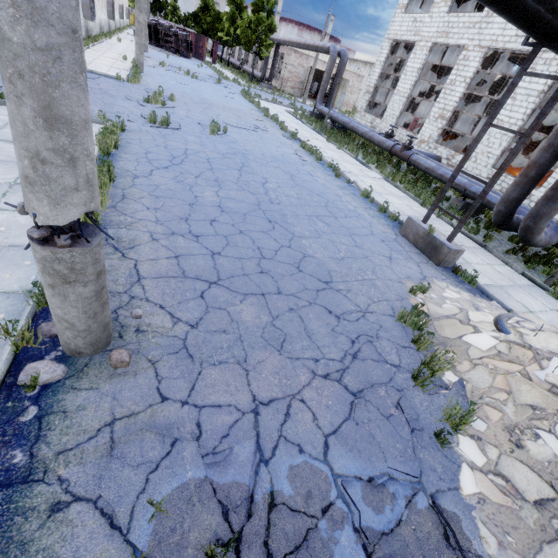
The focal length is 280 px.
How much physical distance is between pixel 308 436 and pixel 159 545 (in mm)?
1577

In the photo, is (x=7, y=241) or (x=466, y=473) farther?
(x=7, y=241)

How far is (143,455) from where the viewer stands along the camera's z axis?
96.7 inches

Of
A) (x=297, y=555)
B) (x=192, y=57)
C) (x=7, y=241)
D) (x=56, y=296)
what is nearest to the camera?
(x=297, y=555)

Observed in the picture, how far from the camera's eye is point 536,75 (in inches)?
229

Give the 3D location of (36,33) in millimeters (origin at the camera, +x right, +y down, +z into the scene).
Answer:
(-1447, -1462, 1662)

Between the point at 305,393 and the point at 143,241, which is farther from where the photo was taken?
the point at 143,241

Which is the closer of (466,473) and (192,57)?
(466,473)

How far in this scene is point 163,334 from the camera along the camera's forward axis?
3564 mm

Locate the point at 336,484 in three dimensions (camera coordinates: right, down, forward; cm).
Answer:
(58, 204, 278)

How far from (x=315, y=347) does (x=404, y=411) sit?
1394mm

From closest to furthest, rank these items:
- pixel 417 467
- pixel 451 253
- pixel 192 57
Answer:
pixel 417 467, pixel 451 253, pixel 192 57

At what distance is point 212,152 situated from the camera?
32.4 ft

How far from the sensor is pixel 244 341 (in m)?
3.83

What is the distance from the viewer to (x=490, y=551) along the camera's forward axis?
2.64 metres

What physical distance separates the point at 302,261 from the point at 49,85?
461 cm

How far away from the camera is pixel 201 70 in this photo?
1282 inches

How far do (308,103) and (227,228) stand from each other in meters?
39.2

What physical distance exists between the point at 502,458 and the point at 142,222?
653cm

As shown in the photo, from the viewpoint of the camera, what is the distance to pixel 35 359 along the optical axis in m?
2.90

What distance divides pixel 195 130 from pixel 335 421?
12.1m

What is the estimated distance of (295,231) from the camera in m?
6.85

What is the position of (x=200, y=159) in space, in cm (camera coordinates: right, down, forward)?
(-252, -381, 892)
